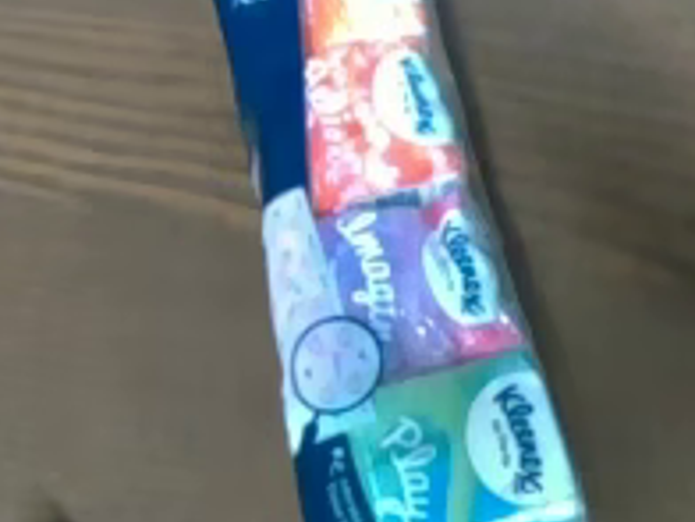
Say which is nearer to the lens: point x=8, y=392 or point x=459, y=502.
Point x=459, y=502 is nearer.
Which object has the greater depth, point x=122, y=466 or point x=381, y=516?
Point x=122, y=466 is the farther one.
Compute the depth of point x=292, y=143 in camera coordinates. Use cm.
Roughly 35.1 centimeters.
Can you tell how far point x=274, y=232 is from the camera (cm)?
The depth is 34.4 centimeters.
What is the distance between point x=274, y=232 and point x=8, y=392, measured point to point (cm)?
I get 11.3 centimeters.
